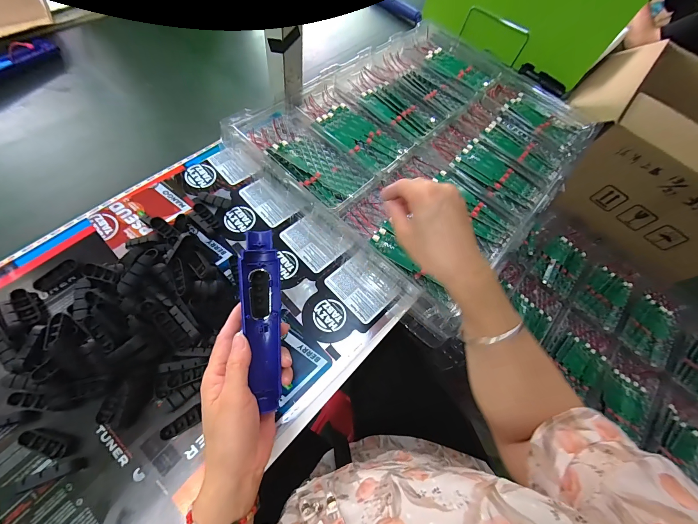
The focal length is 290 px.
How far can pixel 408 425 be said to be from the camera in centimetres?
59.4

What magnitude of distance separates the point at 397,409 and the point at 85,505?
487 millimetres

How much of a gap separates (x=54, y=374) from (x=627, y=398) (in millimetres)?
844

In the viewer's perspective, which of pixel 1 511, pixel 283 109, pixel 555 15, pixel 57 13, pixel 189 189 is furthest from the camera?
pixel 555 15

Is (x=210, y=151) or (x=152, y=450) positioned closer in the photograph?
(x=152, y=450)

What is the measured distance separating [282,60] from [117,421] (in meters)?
0.508

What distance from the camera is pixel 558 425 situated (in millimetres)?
263

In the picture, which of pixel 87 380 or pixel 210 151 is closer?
pixel 87 380

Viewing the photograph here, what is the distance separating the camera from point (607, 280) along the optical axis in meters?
0.643

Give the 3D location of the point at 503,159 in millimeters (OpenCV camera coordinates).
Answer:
(268, -178, 510)

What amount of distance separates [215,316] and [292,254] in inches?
5.12

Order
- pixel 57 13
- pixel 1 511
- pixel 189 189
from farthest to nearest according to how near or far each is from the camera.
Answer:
1. pixel 57 13
2. pixel 189 189
3. pixel 1 511

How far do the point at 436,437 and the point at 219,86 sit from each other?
2.801 feet

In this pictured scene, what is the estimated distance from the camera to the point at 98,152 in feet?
1.719

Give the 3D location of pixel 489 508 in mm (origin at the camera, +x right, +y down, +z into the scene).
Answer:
(91, 160, 190)

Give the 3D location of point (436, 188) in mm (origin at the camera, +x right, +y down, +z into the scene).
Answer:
(82, -69, 275)

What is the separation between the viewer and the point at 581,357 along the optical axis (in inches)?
21.60

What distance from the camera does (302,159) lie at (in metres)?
0.445

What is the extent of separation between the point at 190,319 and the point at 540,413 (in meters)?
0.366

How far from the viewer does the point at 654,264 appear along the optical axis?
0.686m

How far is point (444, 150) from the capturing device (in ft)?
1.627

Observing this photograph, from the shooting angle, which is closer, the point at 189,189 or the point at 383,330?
the point at 383,330

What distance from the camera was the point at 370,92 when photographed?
53.1cm
